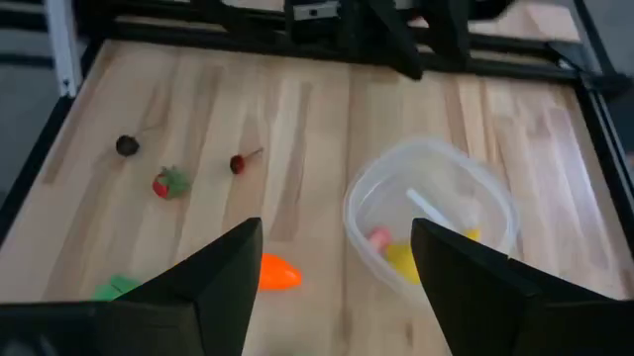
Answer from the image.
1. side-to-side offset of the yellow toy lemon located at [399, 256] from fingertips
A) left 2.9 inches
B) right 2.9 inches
B)
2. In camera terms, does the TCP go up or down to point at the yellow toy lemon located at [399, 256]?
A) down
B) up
A)
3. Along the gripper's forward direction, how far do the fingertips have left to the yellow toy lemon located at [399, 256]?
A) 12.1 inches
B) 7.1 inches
B)
